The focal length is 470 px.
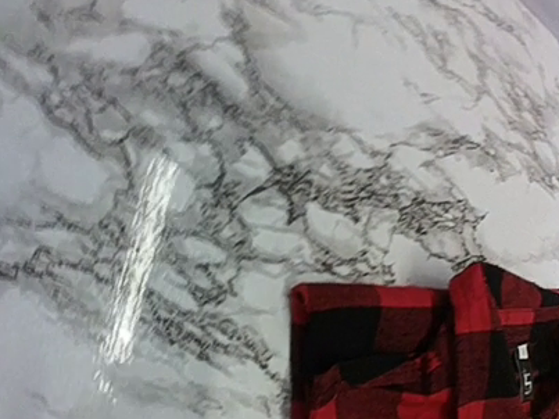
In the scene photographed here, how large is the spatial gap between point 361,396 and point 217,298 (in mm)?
84

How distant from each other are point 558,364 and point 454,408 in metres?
0.115

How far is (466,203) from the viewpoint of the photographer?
308 millimetres

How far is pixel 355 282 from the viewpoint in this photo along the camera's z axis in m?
0.247

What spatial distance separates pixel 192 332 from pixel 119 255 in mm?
46

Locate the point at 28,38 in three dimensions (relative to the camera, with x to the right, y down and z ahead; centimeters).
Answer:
(-11.5, -7.9, 18.4)

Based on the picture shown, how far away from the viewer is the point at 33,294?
6.65 inches

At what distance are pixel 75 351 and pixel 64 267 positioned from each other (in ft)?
0.114

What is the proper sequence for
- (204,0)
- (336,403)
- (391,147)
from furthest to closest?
(391,147)
(204,0)
(336,403)

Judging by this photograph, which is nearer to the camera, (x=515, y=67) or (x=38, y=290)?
(x=38, y=290)

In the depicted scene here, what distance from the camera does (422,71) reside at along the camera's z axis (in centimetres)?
31.1

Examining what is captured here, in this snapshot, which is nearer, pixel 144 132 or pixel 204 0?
pixel 144 132

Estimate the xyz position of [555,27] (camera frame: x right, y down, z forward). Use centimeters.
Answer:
(32.9, -22.6, 46.9)

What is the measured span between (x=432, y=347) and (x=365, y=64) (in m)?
0.174

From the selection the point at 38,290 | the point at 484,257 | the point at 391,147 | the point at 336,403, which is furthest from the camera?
the point at 484,257

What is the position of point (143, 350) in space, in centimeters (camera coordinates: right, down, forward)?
(-5.8, 5.9, 18.6)

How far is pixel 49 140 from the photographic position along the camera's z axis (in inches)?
7.20

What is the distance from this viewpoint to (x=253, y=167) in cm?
22.9

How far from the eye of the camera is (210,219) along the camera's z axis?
21.3 centimetres

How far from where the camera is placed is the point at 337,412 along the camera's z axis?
20.2 centimetres

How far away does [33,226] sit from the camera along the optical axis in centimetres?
17.4

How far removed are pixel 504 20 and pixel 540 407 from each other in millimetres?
351

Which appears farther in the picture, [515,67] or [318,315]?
[515,67]
